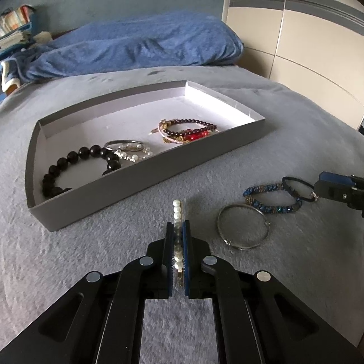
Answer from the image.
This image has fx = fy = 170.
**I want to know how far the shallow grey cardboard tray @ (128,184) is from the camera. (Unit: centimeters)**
Maybe 13.7 centimeters.

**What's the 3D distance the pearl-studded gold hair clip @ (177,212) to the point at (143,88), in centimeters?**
Somewhere around 24.7 centimeters.

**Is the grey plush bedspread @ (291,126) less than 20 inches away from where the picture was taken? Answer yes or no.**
Yes.

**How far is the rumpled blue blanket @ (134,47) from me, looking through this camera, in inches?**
Approximately 25.9 inches.

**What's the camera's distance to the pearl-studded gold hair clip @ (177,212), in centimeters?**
Approximately 12.6 centimeters.

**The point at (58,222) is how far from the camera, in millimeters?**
Around 111 millimeters.

